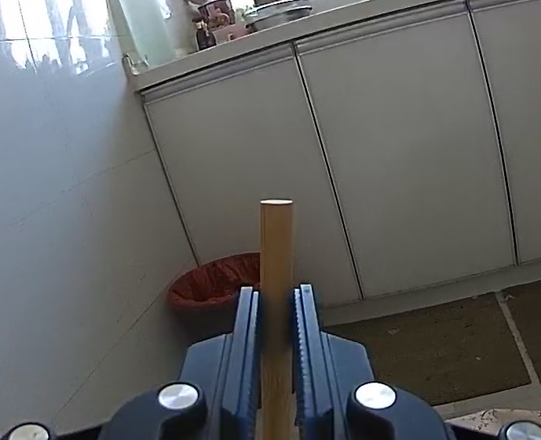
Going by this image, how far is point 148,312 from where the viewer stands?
1.021m

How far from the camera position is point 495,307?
1114mm

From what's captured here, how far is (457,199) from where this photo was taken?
3.547 feet

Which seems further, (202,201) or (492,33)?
(202,201)

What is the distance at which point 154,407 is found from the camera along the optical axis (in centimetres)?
7.6

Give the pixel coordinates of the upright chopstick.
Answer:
(276,237)

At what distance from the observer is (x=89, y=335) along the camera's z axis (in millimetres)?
820

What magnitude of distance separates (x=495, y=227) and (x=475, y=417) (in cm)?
70.5

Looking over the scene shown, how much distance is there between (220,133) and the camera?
1145 millimetres

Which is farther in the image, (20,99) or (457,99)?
(457,99)

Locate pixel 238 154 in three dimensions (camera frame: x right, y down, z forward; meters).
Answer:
(-0.077, -0.157, 1.153)

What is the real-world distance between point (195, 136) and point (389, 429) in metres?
1.134

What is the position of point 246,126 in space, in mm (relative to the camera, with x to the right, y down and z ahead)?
(-58, -218, 1125)

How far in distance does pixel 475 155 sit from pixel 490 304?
38.7 cm

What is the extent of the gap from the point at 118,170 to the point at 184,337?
0.425 meters

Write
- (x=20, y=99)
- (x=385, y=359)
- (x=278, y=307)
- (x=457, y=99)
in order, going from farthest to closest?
(x=385, y=359) > (x=457, y=99) > (x=20, y=99) > (x=278, y=307)

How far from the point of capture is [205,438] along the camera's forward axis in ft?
0.244

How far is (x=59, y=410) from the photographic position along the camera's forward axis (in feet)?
2.286
